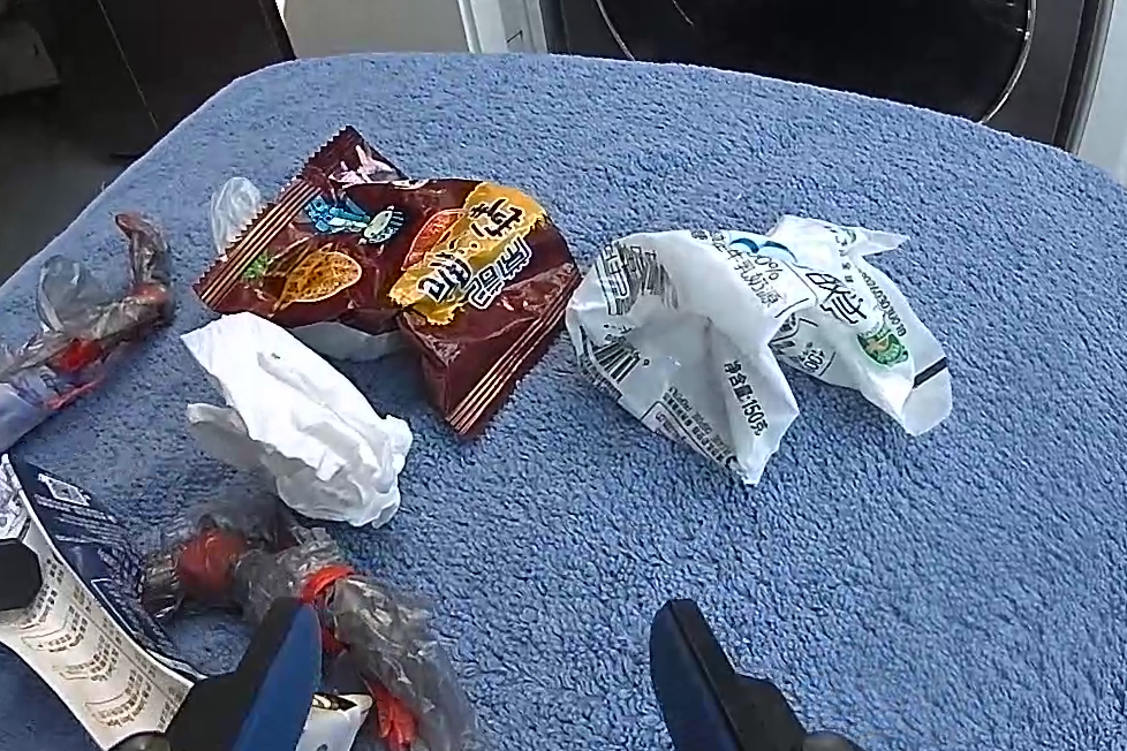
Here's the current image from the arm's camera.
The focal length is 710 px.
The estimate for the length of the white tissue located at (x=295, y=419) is 0.06 m.
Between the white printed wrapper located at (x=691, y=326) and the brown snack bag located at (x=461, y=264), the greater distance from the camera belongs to the brown snack bag.
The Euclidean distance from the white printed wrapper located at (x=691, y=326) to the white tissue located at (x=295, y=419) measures 0.10 m.
